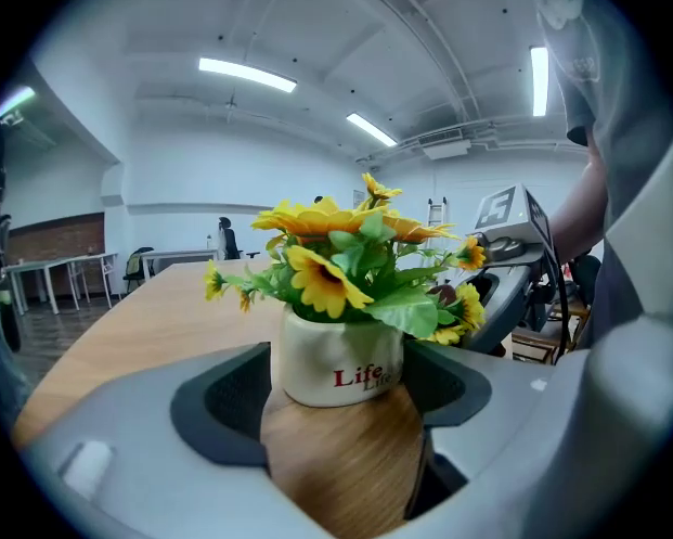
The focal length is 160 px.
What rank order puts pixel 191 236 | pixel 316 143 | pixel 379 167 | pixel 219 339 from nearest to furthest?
pixel 219 339 < pixel 191 236 < pixel 316 143 < pixel 379 167

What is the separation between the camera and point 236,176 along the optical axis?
2.420m

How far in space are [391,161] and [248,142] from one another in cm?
369.4

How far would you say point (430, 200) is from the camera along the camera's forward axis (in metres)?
3.356

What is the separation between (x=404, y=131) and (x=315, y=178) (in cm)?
235.1

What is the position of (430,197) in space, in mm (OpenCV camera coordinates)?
(2265, -1714, 3398)

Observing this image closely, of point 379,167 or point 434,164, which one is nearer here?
point 434,164

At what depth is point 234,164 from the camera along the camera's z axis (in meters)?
2.335

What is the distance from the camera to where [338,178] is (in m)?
3.738

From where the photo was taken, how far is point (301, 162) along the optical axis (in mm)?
3073

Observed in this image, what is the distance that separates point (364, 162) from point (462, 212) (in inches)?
109.55

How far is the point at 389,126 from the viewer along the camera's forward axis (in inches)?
106.21

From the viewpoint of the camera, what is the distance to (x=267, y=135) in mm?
2494

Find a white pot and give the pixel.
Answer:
(337, 363)

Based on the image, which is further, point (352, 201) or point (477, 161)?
point (352, 201)

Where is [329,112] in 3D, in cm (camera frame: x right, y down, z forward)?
(-13.4, -293.9, 232.0)

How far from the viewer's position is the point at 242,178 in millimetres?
2488

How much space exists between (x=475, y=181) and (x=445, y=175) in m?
0.697
